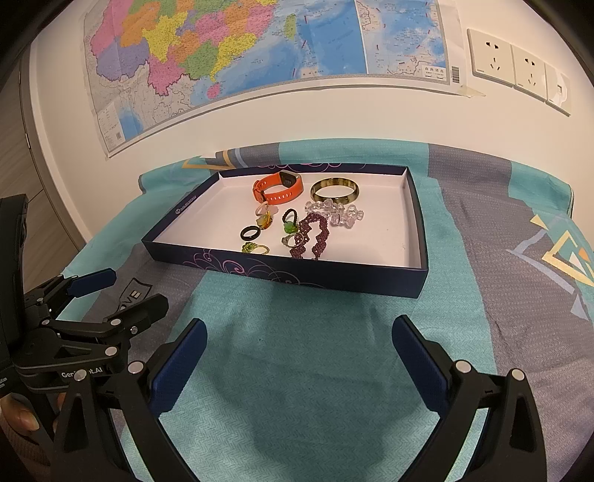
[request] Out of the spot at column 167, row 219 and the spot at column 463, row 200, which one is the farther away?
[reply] spot at column 167, row 219
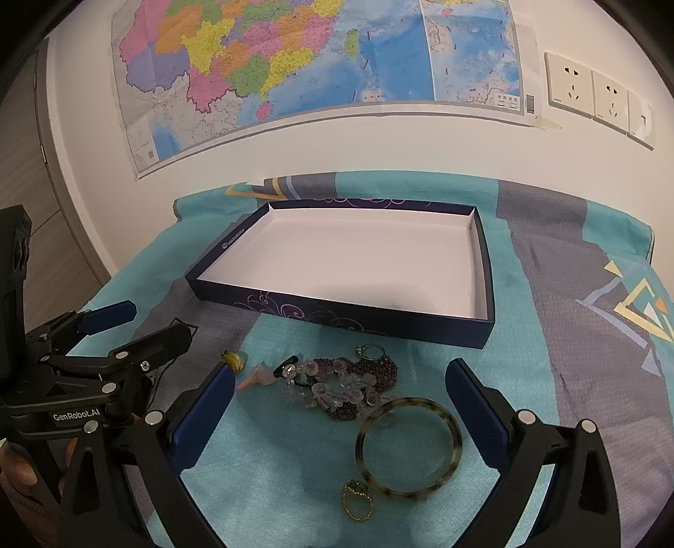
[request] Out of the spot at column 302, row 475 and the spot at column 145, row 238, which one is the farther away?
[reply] spot at column 145, row 238
